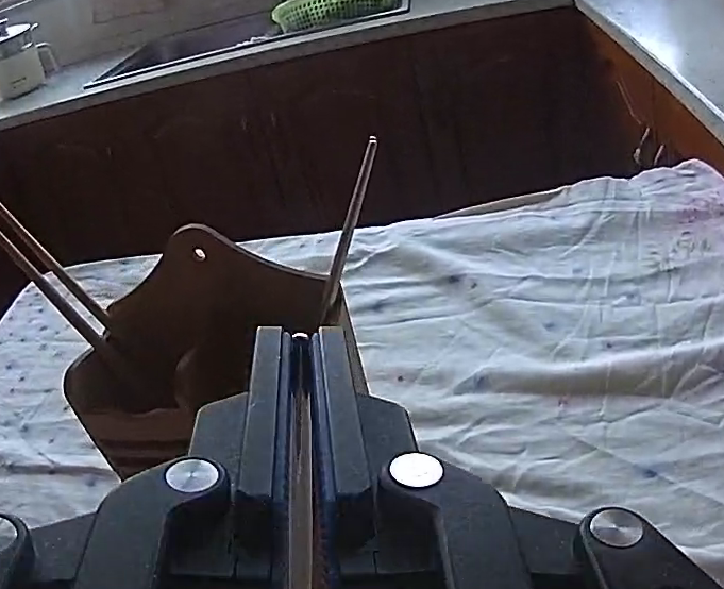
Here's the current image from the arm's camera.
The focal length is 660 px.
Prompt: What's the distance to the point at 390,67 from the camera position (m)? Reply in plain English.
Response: Seen from the camera, the point at 390,67 lies at a depth of 1.281 m.

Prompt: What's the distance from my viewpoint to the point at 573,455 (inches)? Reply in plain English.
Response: The point at 573,455 lies at roughly 15.0 in from the camera.

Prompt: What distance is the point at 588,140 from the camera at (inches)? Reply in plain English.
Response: The point at 588,140 appears at a camera distance of 52.1 in.

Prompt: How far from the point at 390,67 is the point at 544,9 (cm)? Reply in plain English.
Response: The distance of the point at 544,9 from the point at 390,67 is about 34.1 cm.

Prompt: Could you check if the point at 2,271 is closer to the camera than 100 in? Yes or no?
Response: Yes.

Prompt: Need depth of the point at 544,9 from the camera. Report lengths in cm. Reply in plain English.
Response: From the viewpoint of this photo, the point at 544,9 is 117.7 cm away.

